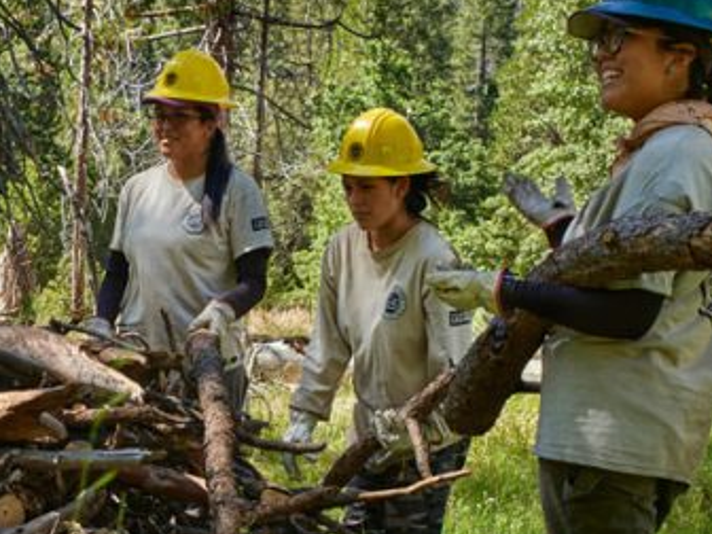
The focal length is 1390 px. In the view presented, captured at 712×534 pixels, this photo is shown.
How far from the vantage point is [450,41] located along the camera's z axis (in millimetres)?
82179

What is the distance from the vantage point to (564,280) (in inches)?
142

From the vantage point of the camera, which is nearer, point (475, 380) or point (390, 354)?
point (475, 380)

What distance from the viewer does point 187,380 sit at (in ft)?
16.8

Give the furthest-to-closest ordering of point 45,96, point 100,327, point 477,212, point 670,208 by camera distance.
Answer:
point 477,212, point 45,96, point 100,327, point 670,208

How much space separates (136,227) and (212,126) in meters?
0.51

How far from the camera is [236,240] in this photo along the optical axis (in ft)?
18.1

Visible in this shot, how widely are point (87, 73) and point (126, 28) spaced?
1.09 meters

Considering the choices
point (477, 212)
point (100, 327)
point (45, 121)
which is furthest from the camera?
point (477, 212)

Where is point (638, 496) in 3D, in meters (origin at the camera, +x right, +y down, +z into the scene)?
(0.71, 0.59, 3.64)

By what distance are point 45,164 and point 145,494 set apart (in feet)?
10.5

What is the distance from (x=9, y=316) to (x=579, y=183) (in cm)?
3532

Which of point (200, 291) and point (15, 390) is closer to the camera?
point (15, 390)

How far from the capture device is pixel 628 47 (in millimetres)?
3729

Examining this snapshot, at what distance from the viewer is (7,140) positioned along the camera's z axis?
25.4 ft

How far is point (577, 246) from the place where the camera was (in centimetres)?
356

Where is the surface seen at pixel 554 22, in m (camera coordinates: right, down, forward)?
(5.70, -7.15, 42.45)

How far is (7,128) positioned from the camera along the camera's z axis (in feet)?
25.5

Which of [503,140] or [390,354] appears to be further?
[503,140]

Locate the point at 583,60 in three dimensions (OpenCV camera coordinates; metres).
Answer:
(6.17, -5.67, 39.97)

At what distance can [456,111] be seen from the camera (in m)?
69.3

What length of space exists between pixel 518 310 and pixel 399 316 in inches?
55.9

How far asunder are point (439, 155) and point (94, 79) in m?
38.4
